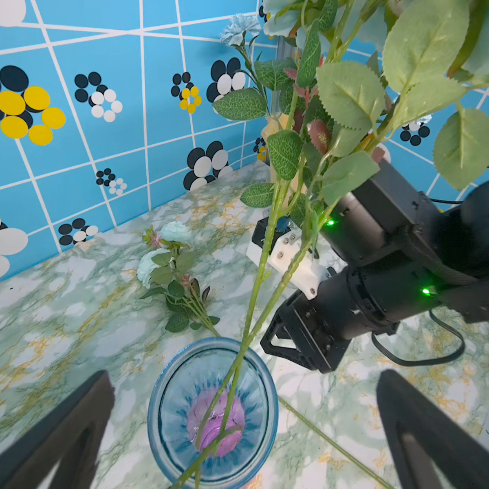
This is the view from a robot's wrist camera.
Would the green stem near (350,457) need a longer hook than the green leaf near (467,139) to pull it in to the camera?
yes
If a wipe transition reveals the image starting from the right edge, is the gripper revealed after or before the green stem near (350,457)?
after
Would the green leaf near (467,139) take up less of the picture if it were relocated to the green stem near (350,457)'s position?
yes
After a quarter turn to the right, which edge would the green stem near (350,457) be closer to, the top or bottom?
bottom
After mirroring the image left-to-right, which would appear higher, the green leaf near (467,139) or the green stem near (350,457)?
the green leaf
